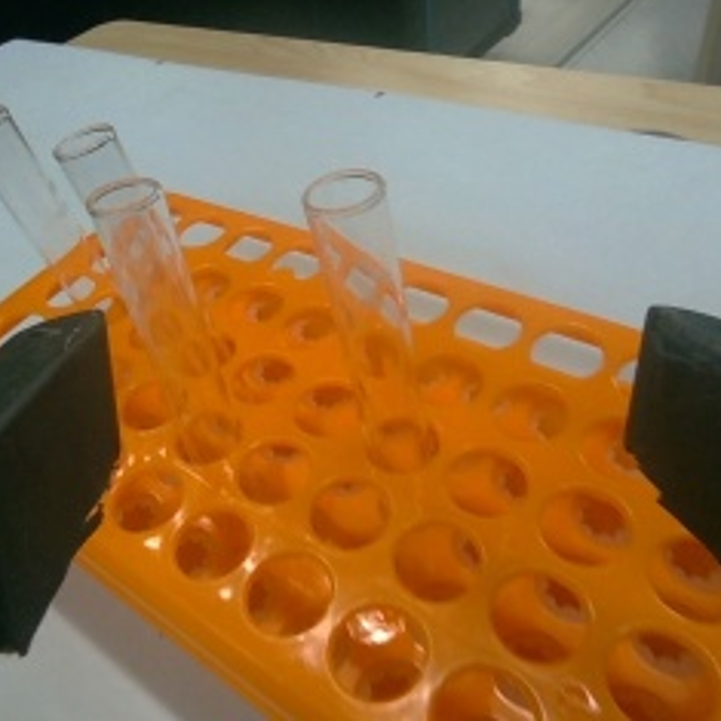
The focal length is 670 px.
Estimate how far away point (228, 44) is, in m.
0.555
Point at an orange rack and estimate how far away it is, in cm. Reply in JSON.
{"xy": [486, 587], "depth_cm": 13.4}
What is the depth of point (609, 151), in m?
0.321
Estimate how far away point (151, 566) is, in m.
0.150
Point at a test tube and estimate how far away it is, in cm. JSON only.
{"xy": [127, 207], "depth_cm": 12.9}
